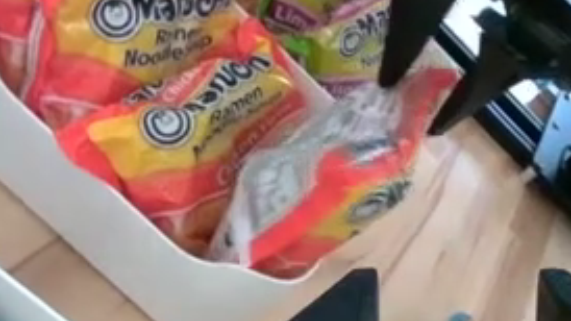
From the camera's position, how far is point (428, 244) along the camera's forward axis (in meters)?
0.50

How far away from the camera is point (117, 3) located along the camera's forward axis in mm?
314

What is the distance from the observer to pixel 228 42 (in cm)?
36.1

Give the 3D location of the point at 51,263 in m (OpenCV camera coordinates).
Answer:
(-0.106, 0.048, 0.332)

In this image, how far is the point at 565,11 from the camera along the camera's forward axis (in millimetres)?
269

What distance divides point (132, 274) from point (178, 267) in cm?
3.1

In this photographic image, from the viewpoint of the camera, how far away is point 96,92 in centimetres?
31.8

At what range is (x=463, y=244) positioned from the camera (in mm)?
529

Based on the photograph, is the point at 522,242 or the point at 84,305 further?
the point at 522,242

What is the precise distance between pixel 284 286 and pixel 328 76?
0.16 metres

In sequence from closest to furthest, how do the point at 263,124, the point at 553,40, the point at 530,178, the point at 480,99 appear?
the point at 553,40, the point at 480,99, the point at 263,124, the point at 530,178

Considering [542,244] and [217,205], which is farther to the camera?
[542,244]

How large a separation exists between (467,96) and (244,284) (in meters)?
0.13

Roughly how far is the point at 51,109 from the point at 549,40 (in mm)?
216

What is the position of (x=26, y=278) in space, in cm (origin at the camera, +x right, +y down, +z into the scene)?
(-11.4, 5.3, 32.2)

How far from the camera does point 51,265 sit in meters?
0.33

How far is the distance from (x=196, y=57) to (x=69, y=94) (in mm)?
65

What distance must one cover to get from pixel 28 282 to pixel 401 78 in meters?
0.20

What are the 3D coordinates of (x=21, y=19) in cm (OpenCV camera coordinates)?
(-10.8, -5.8, 30.4)

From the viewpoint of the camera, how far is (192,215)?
321 millimetres

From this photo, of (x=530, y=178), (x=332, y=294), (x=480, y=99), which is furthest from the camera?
(x=530, y=178)

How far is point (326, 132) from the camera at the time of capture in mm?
345

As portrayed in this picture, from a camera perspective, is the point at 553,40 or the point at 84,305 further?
the point at 84,305
